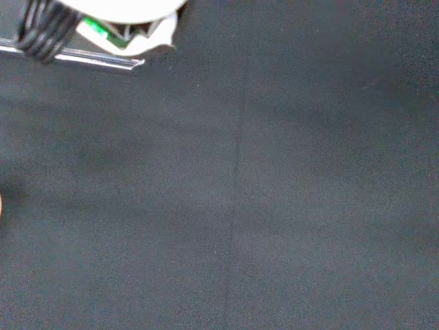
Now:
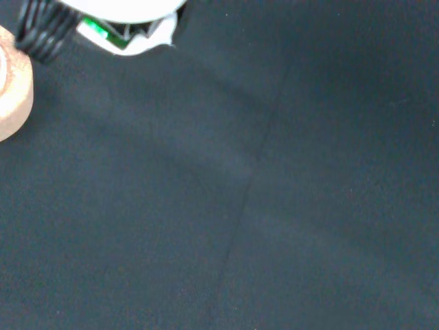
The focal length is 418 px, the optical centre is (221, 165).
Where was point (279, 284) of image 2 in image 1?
[292, 304]
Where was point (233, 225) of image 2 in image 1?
[225, 258]
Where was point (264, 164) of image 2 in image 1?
[242, 188]
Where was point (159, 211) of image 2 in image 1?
[144, 266]
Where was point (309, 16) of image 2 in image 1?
[250, 42]
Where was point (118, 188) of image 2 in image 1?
[97, 257]
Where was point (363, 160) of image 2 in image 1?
[349, 151]
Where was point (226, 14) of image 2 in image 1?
[169, 68]
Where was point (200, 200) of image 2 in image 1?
[184, 243]
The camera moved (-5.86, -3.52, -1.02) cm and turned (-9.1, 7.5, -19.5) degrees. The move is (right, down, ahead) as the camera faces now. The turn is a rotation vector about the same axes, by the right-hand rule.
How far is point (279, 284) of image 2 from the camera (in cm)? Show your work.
Match in image 1: (292, 304)
Lens distortion: small
With the camera's turn undone = (292, 304) rotated by (9.1, -7.5, 19.5) degrees = (199, 240)
Disparity in x = 199 - 279 = -80 px
Pixels from centre = 199 - 221 = -22 px
Depth = (focal length × move right - pixels from centre × move ahead) / disparity = (418 × (-5.86) - (-22) × (-1.02)) / (-80) = (-2449.48 - 22.44) / (-80) = -2471.92 / (-80) = 30.9 cm
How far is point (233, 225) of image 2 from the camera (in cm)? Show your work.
Match in image 1: (225, 258)
Lens distortion: small
With the camera's turn undone = (225, 258) rotated by (9.1, -7.5, 19.5) degrees = (152, 179)
Disparity in x = 152 - 233 = -81 px
Pixels from centre = 152 - 221 = -69 px
Depth = (focal length × move right - pixels from centre × move ahead) / disparity = (418 × (-5.86) - (-69) × (-1.02)) / (-81) = (-2449.48 - 70.38) / (-81) = -2519.86 / (-81) = 31.1 cm
